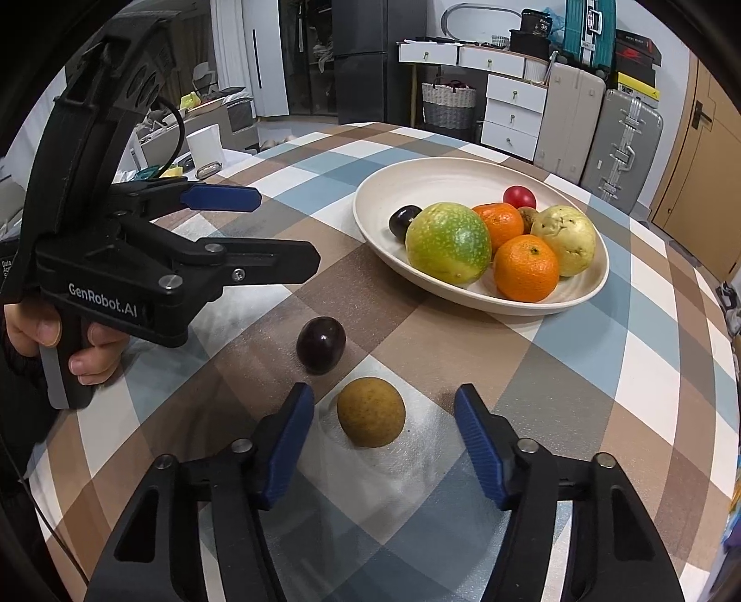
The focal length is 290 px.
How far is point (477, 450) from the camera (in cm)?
8.6
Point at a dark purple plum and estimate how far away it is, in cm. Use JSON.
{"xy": [321, 345], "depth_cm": 12.2}
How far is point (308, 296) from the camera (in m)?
0.168
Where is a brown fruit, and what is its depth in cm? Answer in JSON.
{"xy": [370, 411], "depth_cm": 9.9}
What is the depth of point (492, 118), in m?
1.252
